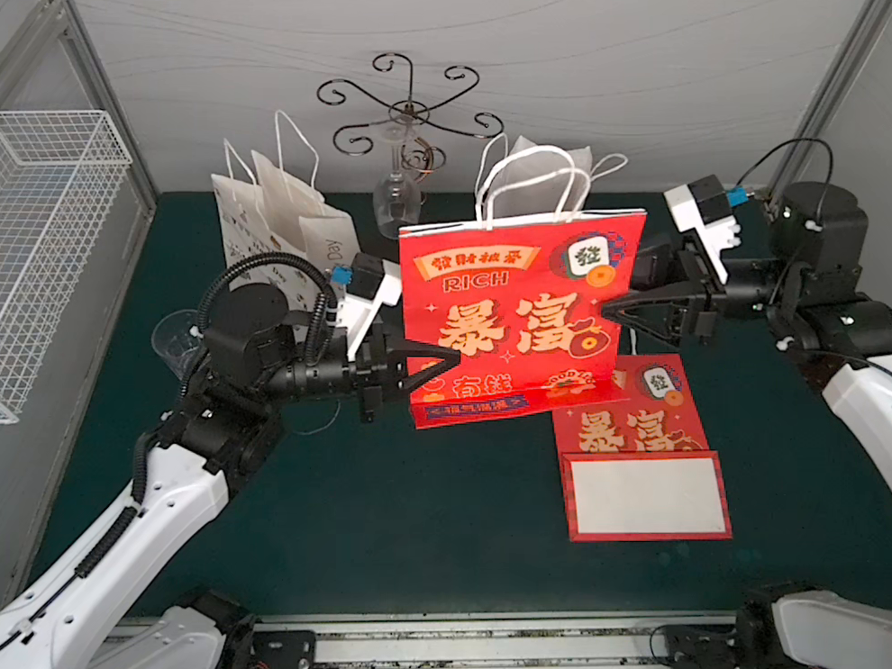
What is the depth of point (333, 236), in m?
0.872
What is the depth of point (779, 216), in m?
0.579
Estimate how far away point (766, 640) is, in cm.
66.9
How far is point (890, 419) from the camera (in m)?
0.483
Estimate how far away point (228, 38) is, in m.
1.005
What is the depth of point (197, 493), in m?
0.508
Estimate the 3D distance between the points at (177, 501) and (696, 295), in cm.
45.1
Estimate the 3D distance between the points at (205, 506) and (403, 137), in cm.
51.3
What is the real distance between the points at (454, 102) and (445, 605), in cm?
65.5
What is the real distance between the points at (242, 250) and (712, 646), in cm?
78.2
